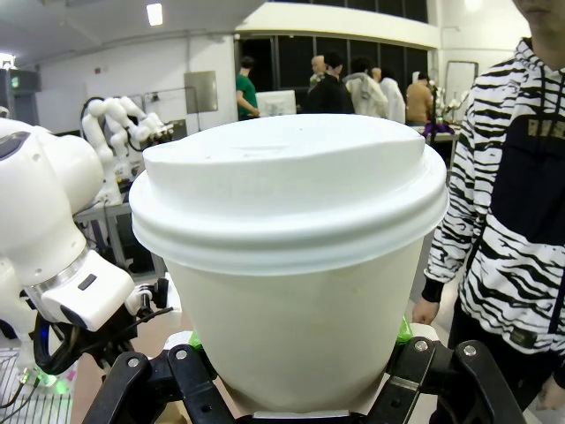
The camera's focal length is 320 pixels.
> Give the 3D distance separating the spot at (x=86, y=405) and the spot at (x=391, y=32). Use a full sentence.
Between the spot at (x=86, y=405) and the spot at (x=391, y=32), the distance is 748 centimeters.
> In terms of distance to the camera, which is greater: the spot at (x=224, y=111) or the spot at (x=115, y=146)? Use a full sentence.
Of the spot at (x=224, y=111) and the spot at (x=115, y=146), the more distant from the viewpoint is the spot at (x=224, y=111).
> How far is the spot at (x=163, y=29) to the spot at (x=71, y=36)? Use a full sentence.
A straight line from the spot at (x=163, y=29) to the spot at (x=71, y=36) would be 169 centimeters long.
